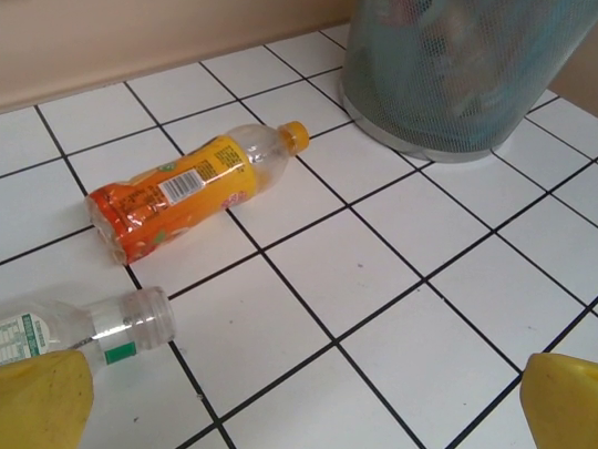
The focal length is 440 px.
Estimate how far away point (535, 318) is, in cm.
35.7
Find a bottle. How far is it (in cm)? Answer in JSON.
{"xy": [138, 214], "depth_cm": 32.1}
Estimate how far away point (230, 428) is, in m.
0.28
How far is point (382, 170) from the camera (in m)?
0.46
